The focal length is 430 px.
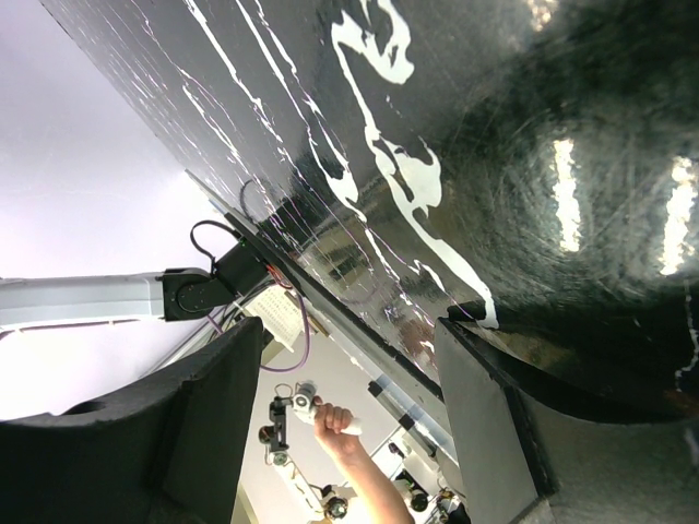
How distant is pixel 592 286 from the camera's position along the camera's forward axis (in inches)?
2.65

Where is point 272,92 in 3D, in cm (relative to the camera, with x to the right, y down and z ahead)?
(-2.3, -4.9, 11.9)

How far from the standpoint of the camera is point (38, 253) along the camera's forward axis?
71.2cm

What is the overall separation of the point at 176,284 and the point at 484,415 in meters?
0.516

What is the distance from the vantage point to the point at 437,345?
148 mm

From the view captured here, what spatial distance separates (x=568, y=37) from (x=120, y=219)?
0.852 meters

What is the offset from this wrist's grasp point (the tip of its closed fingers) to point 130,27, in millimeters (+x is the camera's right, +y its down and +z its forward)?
(-110, -139, 62)

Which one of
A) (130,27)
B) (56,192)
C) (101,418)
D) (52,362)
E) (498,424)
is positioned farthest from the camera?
(52,362)

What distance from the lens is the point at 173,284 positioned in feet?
1.782

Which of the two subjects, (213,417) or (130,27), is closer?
(213,417)

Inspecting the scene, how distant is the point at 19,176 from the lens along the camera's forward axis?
65.2 cm

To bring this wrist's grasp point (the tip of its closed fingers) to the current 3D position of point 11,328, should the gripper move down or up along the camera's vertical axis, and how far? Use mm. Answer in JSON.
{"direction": "down", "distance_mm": 53}

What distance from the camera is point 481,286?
0.103 m

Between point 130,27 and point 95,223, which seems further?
point 95,223

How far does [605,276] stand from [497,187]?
21 millimetres

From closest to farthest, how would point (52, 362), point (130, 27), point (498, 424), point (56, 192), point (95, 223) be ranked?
point (498, 424) < point (130, 27) < point (56, 192) < point (95, 223) < point (52, 362)

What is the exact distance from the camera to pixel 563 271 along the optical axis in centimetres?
7.1

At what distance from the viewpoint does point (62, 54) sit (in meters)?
0.618

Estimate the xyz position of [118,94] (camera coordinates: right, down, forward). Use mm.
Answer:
(-376, -275, 676)

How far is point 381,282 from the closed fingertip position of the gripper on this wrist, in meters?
0.042

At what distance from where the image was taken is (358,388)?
2.140 metres

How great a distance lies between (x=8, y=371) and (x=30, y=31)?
0.579 m

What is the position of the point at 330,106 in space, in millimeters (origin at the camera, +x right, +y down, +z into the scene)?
(-5, -36, 96)

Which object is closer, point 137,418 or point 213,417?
point 137,418

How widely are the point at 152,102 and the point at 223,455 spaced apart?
36.9 centimetres

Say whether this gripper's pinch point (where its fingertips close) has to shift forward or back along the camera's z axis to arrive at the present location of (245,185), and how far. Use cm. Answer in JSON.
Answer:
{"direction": "forward", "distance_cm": 14.9}

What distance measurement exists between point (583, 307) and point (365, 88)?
5.5 centimetres
